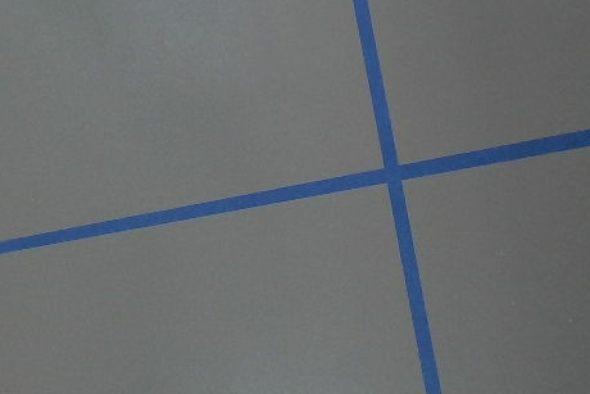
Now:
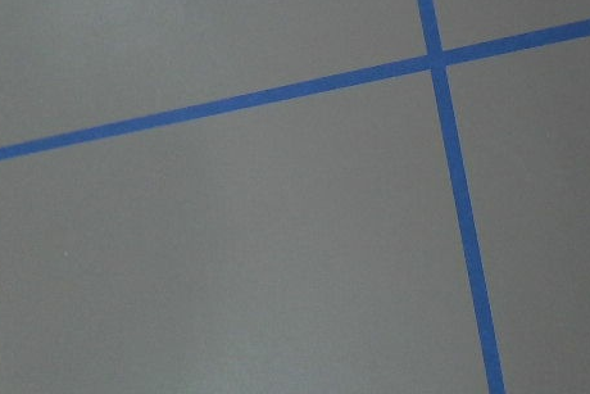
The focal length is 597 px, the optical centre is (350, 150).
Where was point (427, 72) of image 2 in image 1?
[385, 185]
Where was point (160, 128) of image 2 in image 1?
[140, 230]
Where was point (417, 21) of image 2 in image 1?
[375, 135]
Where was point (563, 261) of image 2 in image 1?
[519, 379]
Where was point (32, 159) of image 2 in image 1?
[26, 254]
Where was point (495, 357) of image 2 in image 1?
out of view
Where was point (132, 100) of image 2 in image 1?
[115, 202]
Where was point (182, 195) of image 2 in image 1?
[159, 295]
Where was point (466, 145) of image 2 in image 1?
[422, 259]
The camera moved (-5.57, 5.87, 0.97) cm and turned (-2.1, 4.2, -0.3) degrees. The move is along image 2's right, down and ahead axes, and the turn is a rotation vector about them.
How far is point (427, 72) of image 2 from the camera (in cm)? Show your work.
In image 1: (385, 185)
Lens distortion: small
With the camera's turn undone = (385, 185) rotated by (2.1, -4.2, 0.3) degrees = (341, 163)
Disparity in y = 163 - 72 = 91 px
Pixels from centre = 163 - 150 = 13 px
Depth = (focal length * move down - pixels from centre * move ahead) / disparity = (597 * 5.87 - 13 * 0.97) / 91 = (3504.39 - 12.61) / 91 = 3491.78 / 91 = 38.4 cm
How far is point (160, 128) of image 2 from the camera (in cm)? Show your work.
In image 1: (140, 230)
Lens distortion: small
With the camera's turn undone = (140, 230) rotated by (2.1, -4.2, 0.3) degrees = (90, 209)
Disparity in y = 209 - 128 = 81 px
Pixels from centre = 209 - 150 = 59 px
Depth = (focal length * move down - pixels from centre * move ahead) / disparity = (597 * 5.87 - 59 * 0.97) / 81 = (3504.39 - 57.23) / 81 = 3447.16 / 81 = 42.6 cm
